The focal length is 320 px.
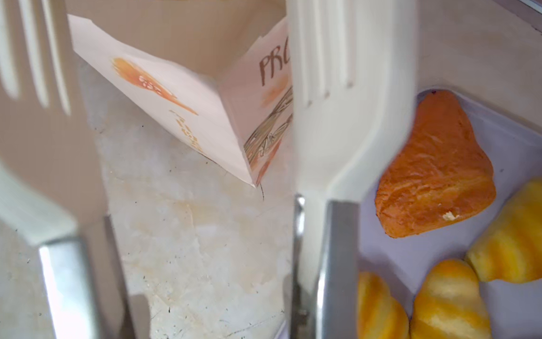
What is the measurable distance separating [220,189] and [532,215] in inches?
11.26

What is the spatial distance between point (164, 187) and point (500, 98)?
1.241 feet

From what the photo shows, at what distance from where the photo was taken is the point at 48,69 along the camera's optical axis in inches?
1.86

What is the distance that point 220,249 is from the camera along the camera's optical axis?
0.35 meters

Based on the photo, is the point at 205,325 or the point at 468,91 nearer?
the point at 205,325

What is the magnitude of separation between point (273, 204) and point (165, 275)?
141 millimetres

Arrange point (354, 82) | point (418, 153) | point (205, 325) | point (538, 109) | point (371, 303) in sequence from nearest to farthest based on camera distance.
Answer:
point (354, 82) → point (371, 303) → point (418, 153) → point (205, 325) → point (538, 109)

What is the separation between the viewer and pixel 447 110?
0.34m

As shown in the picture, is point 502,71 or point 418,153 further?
point 502,71

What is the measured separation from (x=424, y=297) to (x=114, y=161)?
1.157 feet

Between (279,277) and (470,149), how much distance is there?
0.21 meters

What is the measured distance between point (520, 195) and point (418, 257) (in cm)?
10.4

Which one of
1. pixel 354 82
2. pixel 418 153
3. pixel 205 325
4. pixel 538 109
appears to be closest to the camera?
pixel 354 82

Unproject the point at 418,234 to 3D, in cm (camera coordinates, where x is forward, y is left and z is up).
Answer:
(34.2, -13.8, -5.6)

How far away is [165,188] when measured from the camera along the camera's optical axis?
367mm

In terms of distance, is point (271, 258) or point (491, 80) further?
point (491, 80)

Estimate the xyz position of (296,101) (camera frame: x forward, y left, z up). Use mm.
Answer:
(70, -5, 14)

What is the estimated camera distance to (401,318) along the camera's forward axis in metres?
0.31

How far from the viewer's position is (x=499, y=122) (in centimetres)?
36.4

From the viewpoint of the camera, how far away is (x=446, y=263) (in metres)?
0.33

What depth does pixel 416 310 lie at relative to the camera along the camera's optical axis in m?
0.33

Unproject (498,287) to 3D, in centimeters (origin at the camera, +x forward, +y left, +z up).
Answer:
(34.3, -20.5, -9.9)

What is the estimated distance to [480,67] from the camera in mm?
380
